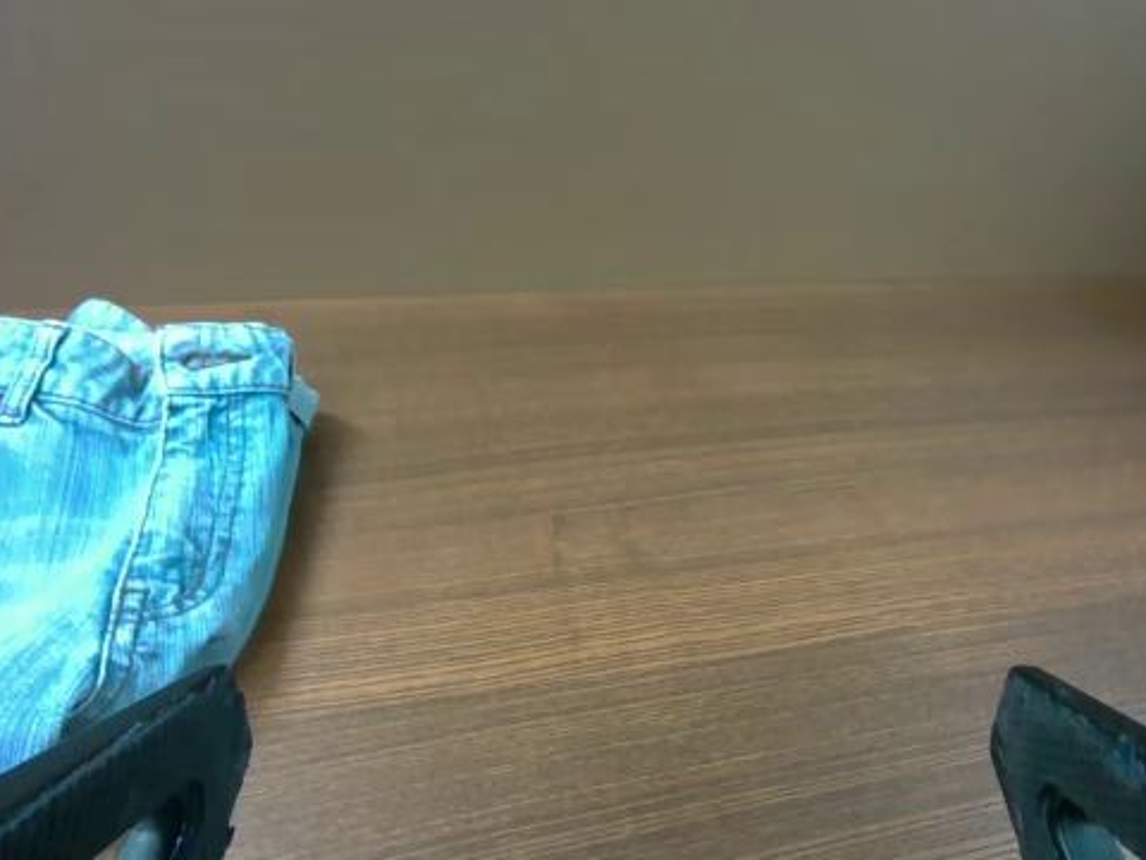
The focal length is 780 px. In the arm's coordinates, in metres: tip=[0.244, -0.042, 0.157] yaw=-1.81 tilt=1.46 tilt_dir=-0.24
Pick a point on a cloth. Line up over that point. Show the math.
Cloth: at (82, 443)
Where the gripper would land: below the image
Offset right in the image ≈ -0.231 m
Offset up in the image ≈ 0.217 m
Image right, in the arm's axes = (cos(yaw), sin(yaw)) = (cos(-1.81), sin(-1.81)) = (-0.237, -0.972)
Image up, in the arm's axes = (-sin(yaw), cos(yaw)) = (0.972, -0.237)
Move = offset right × image right + offset up × image up = -0.231 × (-0.237, -0.972) + 0.217 × (0.972, -0.237) = (0.266, 0.173) m
Target = tip + move = (0.244, -0.042) + (0.266, 0.173) = (0.510, 0.131) m
Length of the move = √(0.266² + 0.173²) = 0.317 m
Already lined up (within 0.02 m)? 0.317 ≥ 0.02, so no
